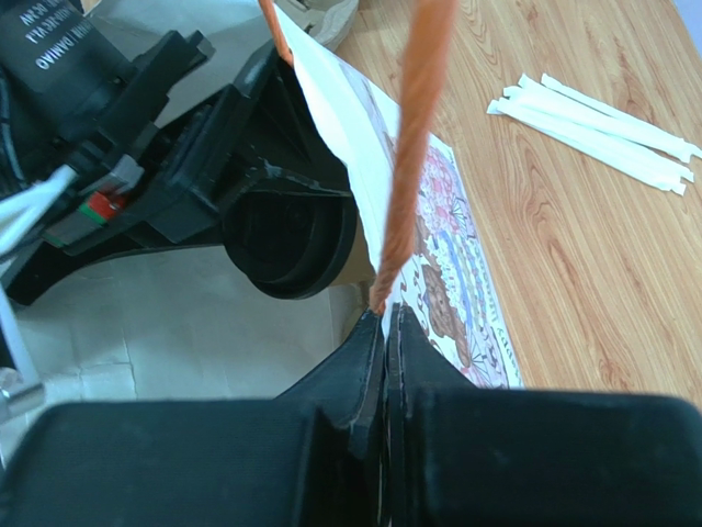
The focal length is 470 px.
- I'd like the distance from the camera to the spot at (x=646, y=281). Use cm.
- I'd estimate 48.7 centimeters.
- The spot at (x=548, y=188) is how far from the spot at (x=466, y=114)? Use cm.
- ~11.7 centimeters
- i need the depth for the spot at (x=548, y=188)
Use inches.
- 19.2 inches.
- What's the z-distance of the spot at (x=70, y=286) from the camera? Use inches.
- About 14.6 inches from the camera.
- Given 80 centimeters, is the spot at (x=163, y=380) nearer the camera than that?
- Yes.
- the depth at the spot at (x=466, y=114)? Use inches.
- 19.1 inches or so.
